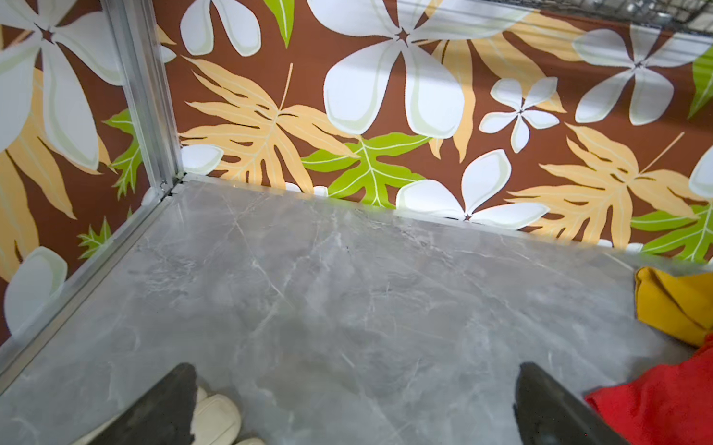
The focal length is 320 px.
> From the camera's point of view, is the spot at pixel (165, 107) more than 920 millimetres away? (Y/N)
N.
> Is the camera closer to the spot at pixel (480, 104) than to the spot at pixel (127, 389)? (Y/N)
N.
> Estimate depth: the spot at pixel (30, 24). I need it in mm. A rough figure will do. Digits only.
279
